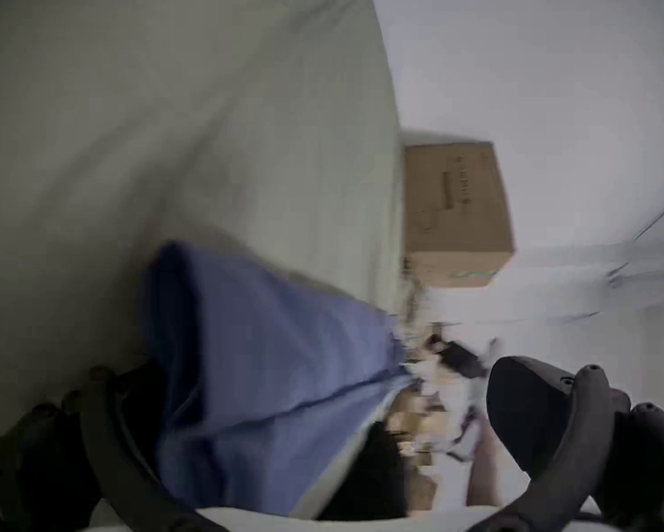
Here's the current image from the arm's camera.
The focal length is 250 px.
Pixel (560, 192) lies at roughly 1.2 m from the camera.
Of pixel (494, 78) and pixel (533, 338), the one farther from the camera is pixel (533, 338).
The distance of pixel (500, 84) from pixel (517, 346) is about 3.4 m.
